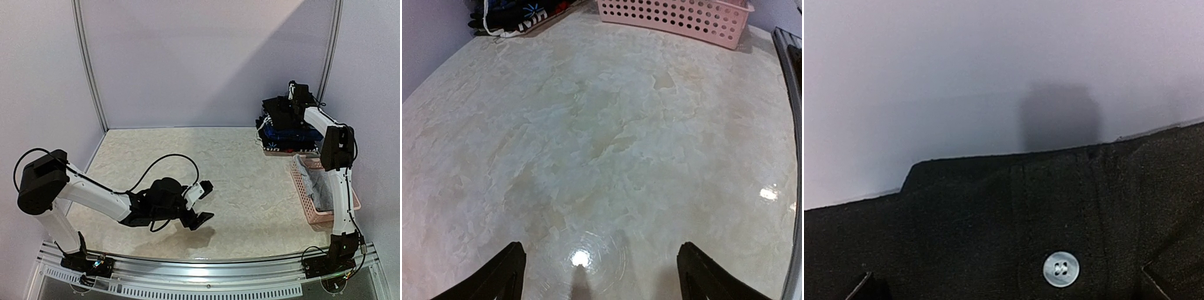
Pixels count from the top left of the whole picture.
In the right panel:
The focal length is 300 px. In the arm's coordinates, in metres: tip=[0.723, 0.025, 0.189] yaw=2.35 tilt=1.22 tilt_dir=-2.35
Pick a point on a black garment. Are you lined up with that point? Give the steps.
Black garment: at (939, 236)
Going straight down, the gripper lands at: (1005, 292)
Error right in the image ~ -0.023 m
Error up in the image ~ 0.020 m
Image right, in the arm's axes = (cos(yaw), sin(yaw)) = (cos(2.35), sin(2.35)) = (-0.703, 0.711)
Image up, in the arm's axes = (-sin(yaw), cos(yaw)) = (-0.711, -0.703)
Move = error right * image right + error up * image up = -0.023 * (-0.703, 0.711) + 0.020 * (-0.711, -0.703) = (0.002, -0.030) m
New position = tip + move = (0.723, 0.025) + (0.002, -0.030) = (0.725, -0.005) m
Distance to move = sqrt(0.002**2 + (-0.030)**2) = 0.030 m
Lined up (within 0.02 m)? 0.030 >= 0.02, so no
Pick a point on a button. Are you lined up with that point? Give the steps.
Button: at (1060, 269)
Going straight down, the gripper lands at: (1005, 292)
Error right in the image ~ 0.019 m
Error up in the image ~ 0.004 m
Image right, in the arm's axes = (cos(yaw), sin(yaw)) = (cos(2.35), sin(2.35)) = (-0.703, 0.711)
Image up, in the arm's axes = (-sin(yaw), cos(yaw)) = (-0.711, -0.703)
Move = error right * image right + error up * image up = 0.019 * (-0.703, 0.711) + 0.004 * (-0.711, -0.703) = (-0.016, 0.011) m
New position = tip + move = (0.723, 0.025) + (-0.016, 0.011) = (0.707, 0.036) m
Distance to move = sqrt((-0.016)**2 + 0.011**2) = 0.019 m
Lined up (within 0.02 m)? 0.019 < 0.02, so yes
